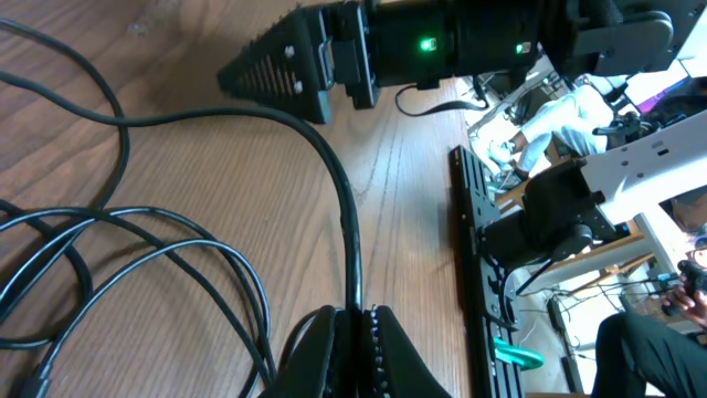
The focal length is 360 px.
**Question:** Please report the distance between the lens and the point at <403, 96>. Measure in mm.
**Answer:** 621

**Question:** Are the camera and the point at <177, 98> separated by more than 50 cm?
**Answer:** No.

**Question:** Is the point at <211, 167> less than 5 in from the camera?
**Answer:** No.

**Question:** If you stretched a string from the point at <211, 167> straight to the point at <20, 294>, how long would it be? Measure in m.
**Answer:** 0.150

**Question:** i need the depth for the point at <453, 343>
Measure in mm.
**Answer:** 382

